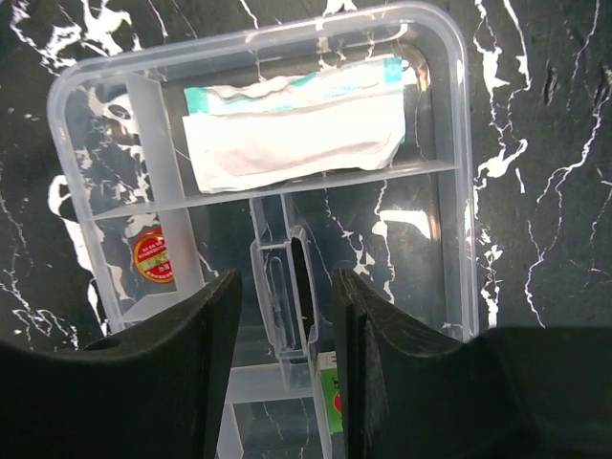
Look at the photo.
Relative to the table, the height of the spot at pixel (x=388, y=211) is zero centimetres.
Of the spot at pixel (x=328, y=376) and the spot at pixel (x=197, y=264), the spot at pixel (x=328, y=376) is higher.
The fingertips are three centimetres off the table.
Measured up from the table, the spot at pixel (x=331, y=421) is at two centimetres.
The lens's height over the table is seventeen centimetres.
